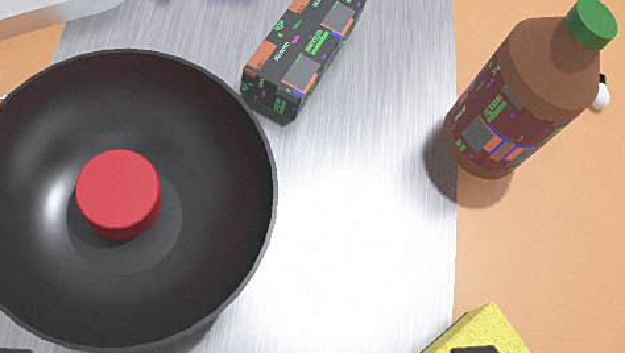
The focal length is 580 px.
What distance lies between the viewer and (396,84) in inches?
17.83

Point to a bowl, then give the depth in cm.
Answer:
(91, 269), 34.8 cm

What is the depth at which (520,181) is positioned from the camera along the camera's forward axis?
44.2cm

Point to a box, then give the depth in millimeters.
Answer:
[302, 45], 412 millimeters

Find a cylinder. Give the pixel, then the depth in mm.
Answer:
[119, 194], 345 mm

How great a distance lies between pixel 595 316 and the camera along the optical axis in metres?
0.411

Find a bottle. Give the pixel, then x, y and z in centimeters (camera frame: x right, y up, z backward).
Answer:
[529, 90], at (13.3, 5.4, -33.5)

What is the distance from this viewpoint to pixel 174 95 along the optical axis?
1.227 ft

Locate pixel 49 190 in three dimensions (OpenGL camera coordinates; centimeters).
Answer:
(-17.6, -0.8, -35.9)

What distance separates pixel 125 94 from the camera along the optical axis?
1.223 ft

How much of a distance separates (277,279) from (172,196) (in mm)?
90

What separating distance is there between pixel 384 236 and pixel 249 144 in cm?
11.7

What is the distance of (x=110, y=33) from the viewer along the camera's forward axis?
0.424 metres

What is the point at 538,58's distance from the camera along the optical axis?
0.327 metres

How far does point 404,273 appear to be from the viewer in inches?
15.47

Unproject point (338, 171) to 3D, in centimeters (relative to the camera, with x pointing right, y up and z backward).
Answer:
(1.8, 0.3, -41.3)
